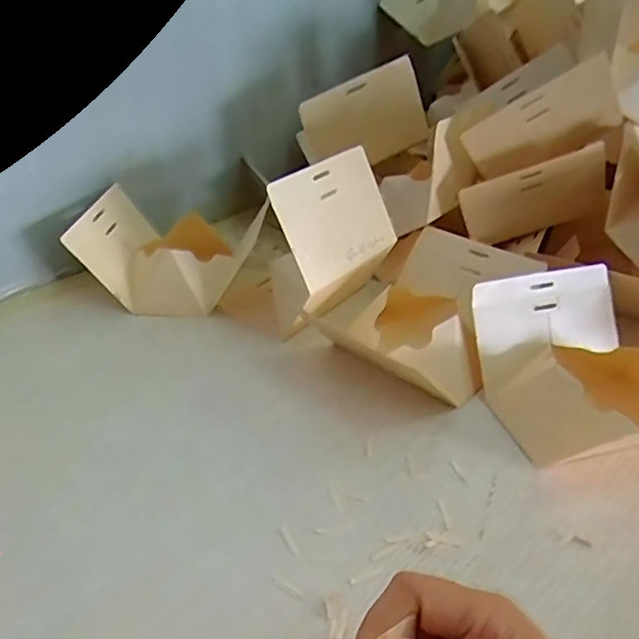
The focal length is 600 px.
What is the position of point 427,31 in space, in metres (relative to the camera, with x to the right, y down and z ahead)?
(0.137, -0.364, 0.758)

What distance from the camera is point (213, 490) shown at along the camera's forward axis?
0.392m

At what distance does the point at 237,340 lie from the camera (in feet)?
1.770

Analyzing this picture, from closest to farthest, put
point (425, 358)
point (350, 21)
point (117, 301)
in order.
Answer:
point (425, 358) → point (117, 301) → point (350, 21)

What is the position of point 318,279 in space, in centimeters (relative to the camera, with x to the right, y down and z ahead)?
(-0.1, -3.3, 48.7)

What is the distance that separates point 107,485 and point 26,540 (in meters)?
0.055

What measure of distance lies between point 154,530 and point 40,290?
33.6cm

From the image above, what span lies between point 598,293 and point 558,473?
0.553 feet

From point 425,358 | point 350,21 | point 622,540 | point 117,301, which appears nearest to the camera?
point 622,540

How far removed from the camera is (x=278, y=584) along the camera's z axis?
340mm

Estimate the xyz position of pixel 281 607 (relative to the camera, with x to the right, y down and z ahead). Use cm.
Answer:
(-2.1, 15.8, 32.9)

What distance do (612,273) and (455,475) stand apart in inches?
8.80

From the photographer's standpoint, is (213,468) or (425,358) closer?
(213,468)

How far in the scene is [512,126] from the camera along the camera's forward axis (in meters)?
0.529

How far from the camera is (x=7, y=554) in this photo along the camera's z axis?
356 millimetres

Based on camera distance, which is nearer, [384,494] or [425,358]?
[384,494]

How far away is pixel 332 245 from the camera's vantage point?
1.659ft

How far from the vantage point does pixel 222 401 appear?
0.460 meters

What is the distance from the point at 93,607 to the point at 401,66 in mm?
536

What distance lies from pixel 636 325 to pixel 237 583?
16.65 inches

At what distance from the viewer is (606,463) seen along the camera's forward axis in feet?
1.345

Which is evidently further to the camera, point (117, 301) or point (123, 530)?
point (117, 301)

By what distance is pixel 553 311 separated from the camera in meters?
0.481
